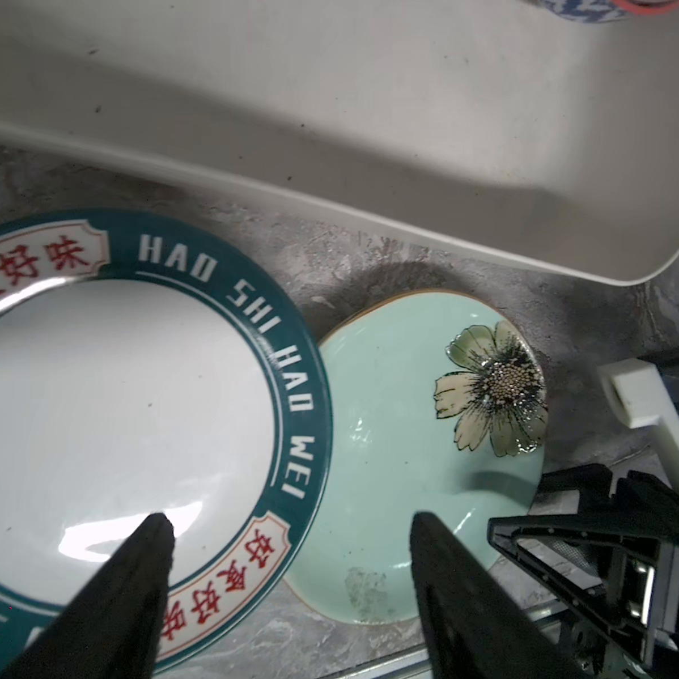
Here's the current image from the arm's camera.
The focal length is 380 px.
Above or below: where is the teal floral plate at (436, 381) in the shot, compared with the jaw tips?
Above.
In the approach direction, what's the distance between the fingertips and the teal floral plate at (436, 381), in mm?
138 millimeters.
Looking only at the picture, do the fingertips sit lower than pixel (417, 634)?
No.
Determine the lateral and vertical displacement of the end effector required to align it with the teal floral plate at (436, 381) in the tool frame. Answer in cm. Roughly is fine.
9 centimeters to the right and 5 centimeters down.
